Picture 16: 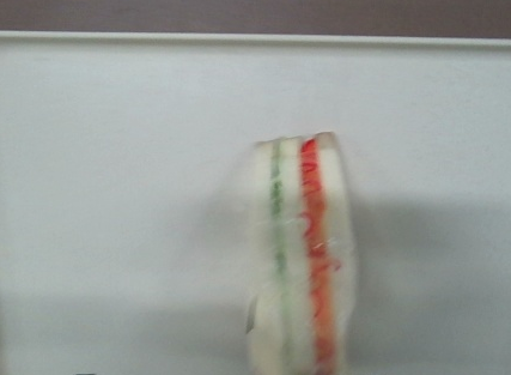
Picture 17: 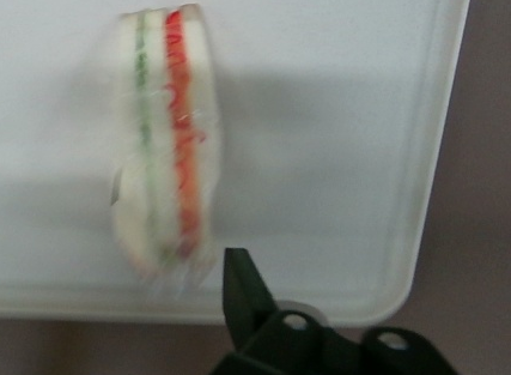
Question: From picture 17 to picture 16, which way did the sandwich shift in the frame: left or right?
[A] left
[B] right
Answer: B

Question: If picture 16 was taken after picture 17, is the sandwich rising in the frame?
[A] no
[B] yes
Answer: A

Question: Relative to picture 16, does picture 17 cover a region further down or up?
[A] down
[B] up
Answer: A

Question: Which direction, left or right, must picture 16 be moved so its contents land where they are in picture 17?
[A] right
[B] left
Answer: B

